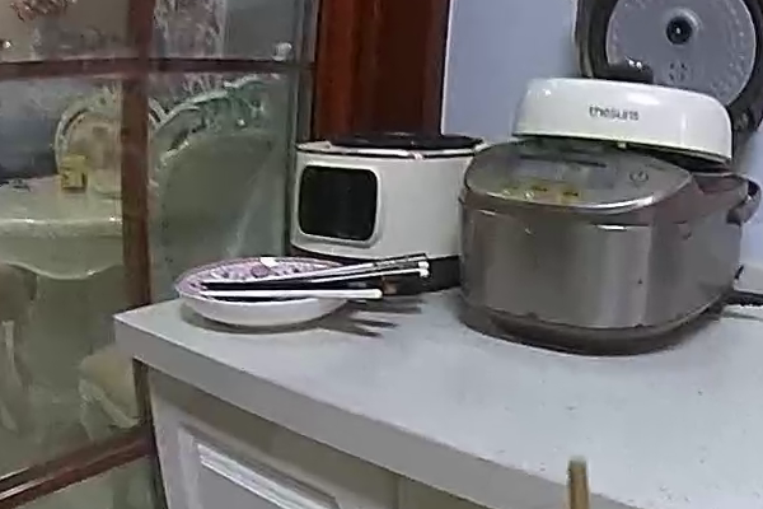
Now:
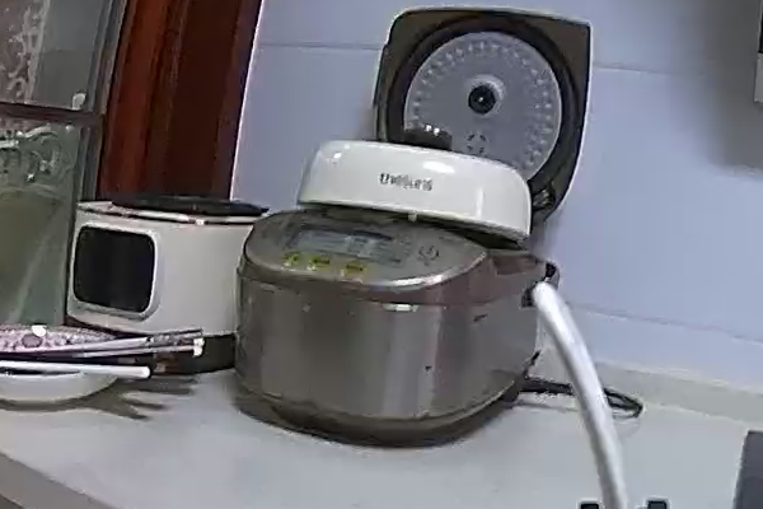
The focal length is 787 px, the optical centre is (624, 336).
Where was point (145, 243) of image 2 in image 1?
[367, 178]
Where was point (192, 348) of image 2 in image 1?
[418, 270]
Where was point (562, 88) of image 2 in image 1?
[755, 18]
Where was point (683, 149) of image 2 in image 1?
out of view
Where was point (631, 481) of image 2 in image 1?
out of view
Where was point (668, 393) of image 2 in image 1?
out of view
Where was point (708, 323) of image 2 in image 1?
out of view
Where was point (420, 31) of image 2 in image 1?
out of view
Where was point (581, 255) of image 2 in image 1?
out of view
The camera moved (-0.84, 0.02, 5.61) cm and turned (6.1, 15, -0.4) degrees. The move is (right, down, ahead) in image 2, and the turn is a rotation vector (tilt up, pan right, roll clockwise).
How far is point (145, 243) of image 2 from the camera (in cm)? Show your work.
Match in image 1: (367, 178)
Lens distortion: too large to triangulate
Depth: about 67.1 cm
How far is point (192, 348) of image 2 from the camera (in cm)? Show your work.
Match in image 1: (418, 270)
Lens distortion: too large to triangulate
Depth: about 64.1 cm
